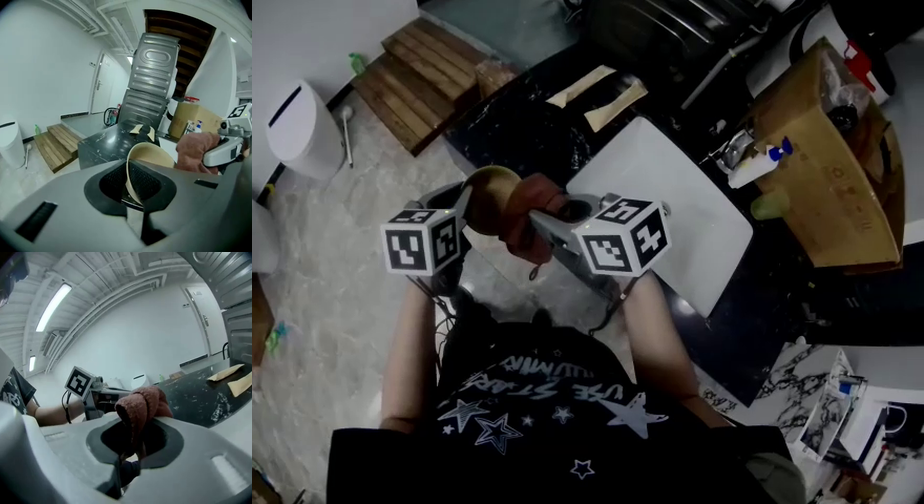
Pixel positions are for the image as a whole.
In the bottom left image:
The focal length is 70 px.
Is pixel (92, 409) more distant from the camera than 0.24 ft?
A) No B) Yes
B
depth from camera for pixel (111, 321)
A) 12.5 ft B) 26.8 ft C) 5.9 ft D) 57.3 ft
C
Where along the depth axis is pixel (118, 371), counting from the camera?
A) 12.8 ft B) 4.4 ft C) 7.5 ft D) 2.5 ft
C
how far away is pixel (166, 326) from the camera in this shot
A) 2.4 ft B) 6.8 ft C) 4.8 ft D) 3.4 ft
C
What's the distance to pixel (104, 354) from the camera position?
A) 3.9 ft B) 13.5 ft C) 7.2 ft
C
